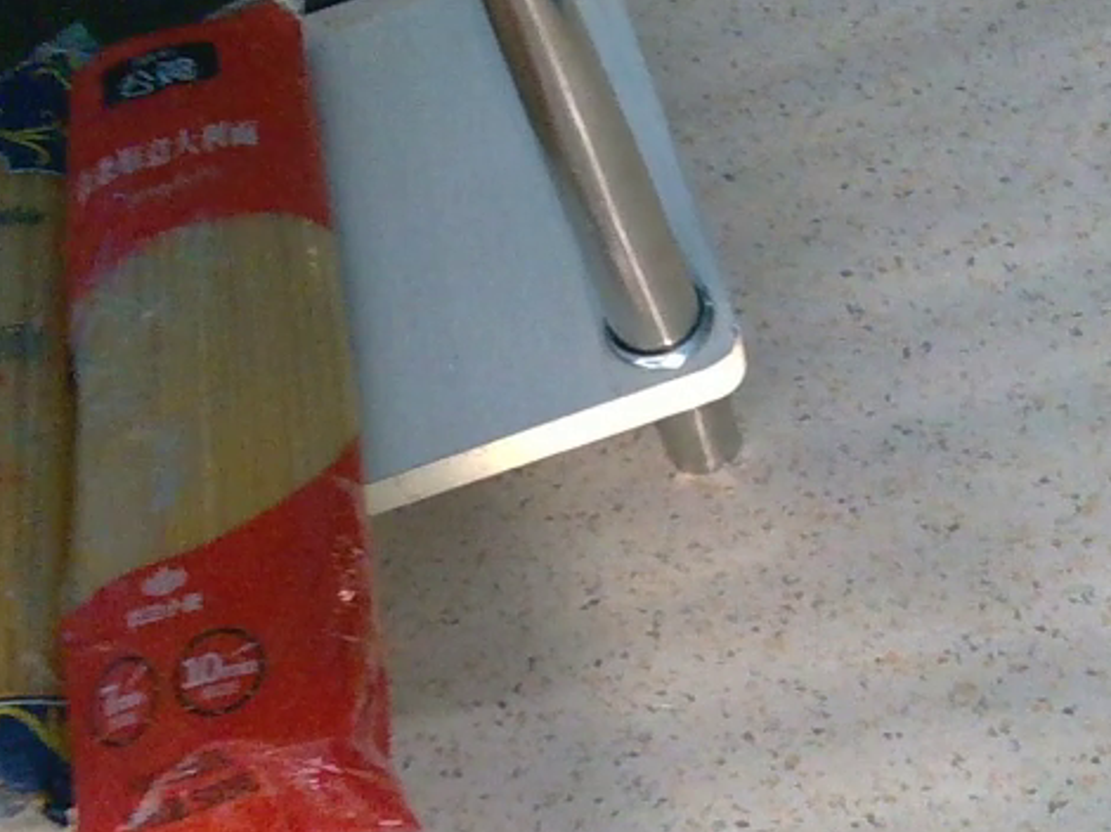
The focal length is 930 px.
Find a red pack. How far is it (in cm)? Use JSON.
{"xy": [223, 660], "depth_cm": 20.8}
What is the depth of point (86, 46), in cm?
34.8
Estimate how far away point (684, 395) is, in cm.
25.0
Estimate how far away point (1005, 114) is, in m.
0.332
